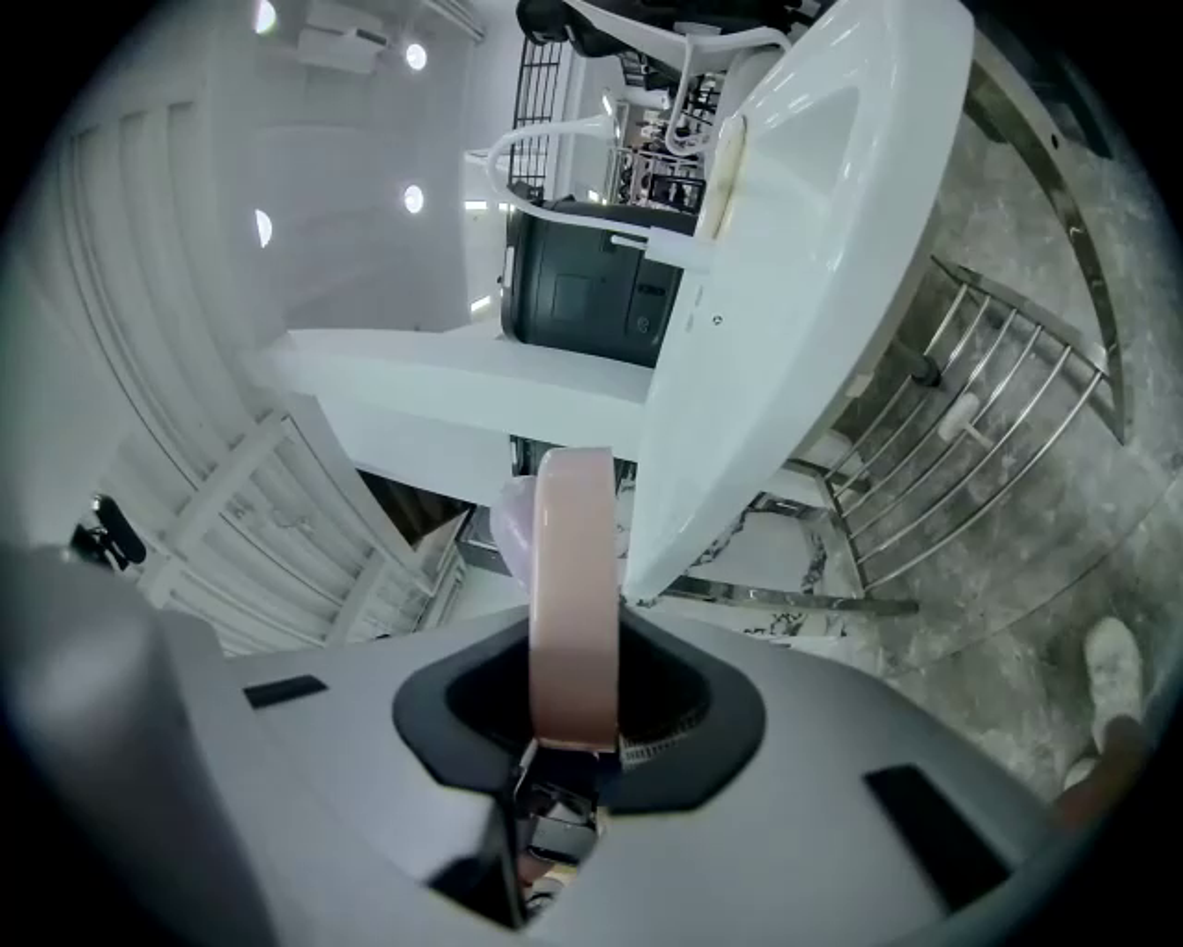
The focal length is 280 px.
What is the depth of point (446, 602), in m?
3.332
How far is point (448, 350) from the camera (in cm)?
83.5
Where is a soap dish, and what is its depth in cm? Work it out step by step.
Position in the image: (572, 576)
Edge pixels: (529, 600), (618, 600)
Size in the image = 618 - 529 = 89 px
True size ~ 2.7 cm
Depth = focal length * true size / size in the image = 280 * 2.7 / 89 = 8.5 cm
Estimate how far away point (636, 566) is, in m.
0.454
